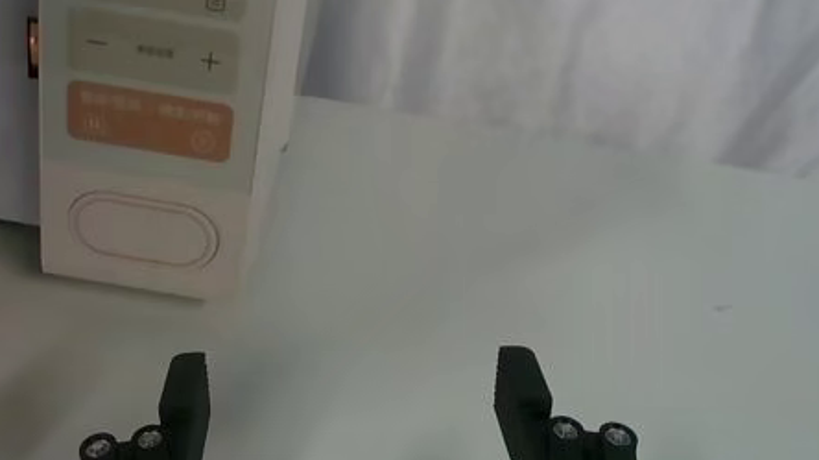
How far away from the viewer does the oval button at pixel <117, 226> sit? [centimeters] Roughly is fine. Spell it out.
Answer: Twenty-seven centimetres.
